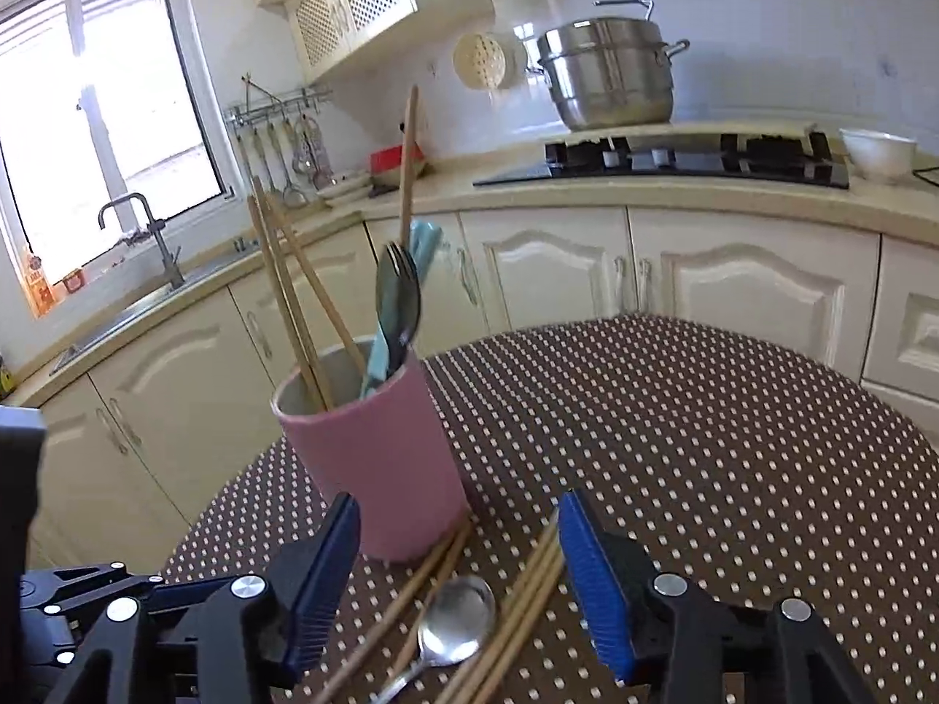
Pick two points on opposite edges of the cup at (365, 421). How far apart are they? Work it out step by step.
Actual size ≈ 12.6 cm
Endpoints: (325, 350), (434, 542)
Size in the image = √((434 - 325)² + (542 - 350)²) = 221 px
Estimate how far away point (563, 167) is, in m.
0.85
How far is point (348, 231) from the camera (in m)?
1.17
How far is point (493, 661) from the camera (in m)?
0.18
